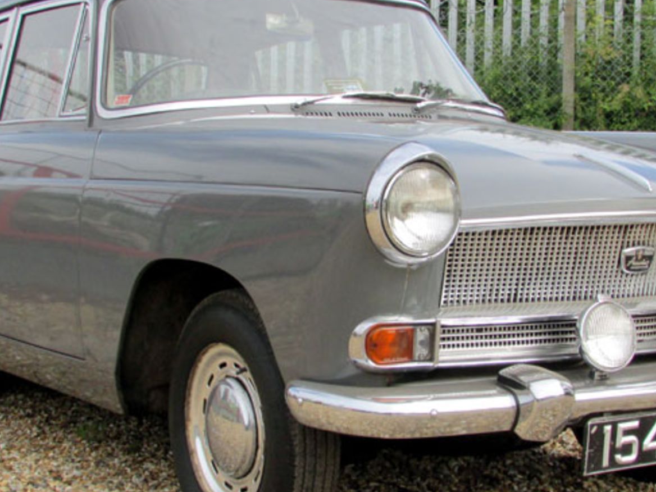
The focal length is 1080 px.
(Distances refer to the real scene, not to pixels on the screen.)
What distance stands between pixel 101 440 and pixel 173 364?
1065 mm

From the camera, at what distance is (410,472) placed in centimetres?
358

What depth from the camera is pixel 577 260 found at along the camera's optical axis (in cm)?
275

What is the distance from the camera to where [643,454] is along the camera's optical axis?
2697 mm

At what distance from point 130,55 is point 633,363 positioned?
1815mm

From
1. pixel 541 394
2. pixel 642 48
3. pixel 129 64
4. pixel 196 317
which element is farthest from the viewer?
pixel 642 48

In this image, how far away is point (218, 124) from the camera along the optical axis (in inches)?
123

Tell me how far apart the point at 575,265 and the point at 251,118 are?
1.07 metres

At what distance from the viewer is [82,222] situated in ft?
10.6

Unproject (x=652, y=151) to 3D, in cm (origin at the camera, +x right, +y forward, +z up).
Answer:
(105, 348, 31)

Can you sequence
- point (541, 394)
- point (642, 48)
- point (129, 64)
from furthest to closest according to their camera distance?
1. point (642, 48)
2. point (129, 64)
3. point (541, 394)

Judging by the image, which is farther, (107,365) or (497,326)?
(107,365)

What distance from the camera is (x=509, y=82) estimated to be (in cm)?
897

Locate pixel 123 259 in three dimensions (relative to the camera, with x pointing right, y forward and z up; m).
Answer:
(-0.58, 3.06, -0.04)

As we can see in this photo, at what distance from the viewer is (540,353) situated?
104 inches

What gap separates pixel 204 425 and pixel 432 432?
0.84 meters

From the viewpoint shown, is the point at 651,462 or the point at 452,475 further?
the point at 452,475

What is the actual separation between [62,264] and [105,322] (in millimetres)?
285

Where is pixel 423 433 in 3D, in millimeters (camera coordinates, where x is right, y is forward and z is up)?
(211, 2379, -415)

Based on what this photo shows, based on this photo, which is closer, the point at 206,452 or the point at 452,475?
the point at 206,452

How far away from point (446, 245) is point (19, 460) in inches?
80.3

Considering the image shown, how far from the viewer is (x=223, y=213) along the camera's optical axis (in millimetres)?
2729

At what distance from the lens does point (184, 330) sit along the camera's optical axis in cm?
299
